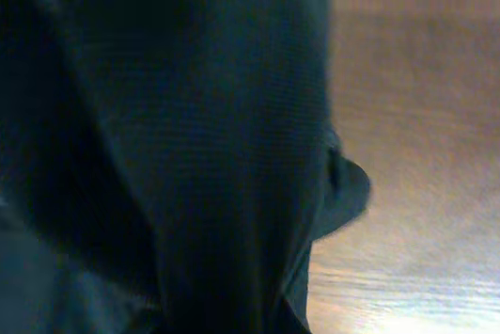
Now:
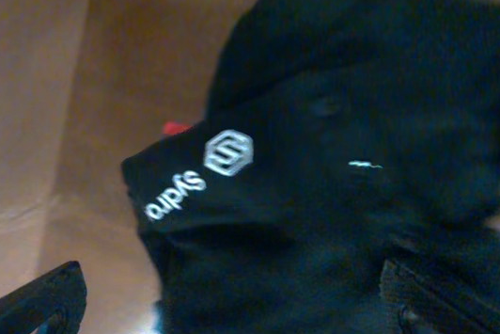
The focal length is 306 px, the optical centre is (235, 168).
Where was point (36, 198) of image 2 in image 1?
out of view
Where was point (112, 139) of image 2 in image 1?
out of view
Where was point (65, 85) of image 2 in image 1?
out of view
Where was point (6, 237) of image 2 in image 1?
out of view
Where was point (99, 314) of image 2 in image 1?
out of view
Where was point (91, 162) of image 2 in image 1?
out of view
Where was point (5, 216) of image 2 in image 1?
out of view
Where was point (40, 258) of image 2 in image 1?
out of view
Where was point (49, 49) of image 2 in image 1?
out of view
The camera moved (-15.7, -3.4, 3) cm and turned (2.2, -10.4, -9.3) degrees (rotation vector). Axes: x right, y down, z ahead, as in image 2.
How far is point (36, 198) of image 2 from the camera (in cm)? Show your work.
Match in image 1: out of view, so can't triangulate
Estimated depth ≈ 39.3 cm
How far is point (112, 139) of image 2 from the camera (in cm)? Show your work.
Match in image 1: out of view, so can't triangulate
Estimated depth ≈ 37.8 cm
